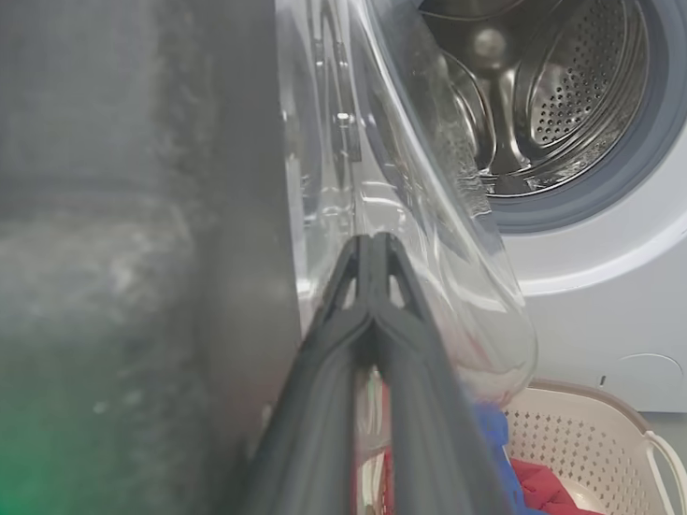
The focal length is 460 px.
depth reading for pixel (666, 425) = 25.3 inches
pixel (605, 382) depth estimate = 24.3 inches
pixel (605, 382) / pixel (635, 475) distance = 6.1 inches
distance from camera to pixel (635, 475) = 19.1 inches
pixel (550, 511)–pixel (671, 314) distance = 11.0 inches
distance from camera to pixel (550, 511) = 20.2 inches
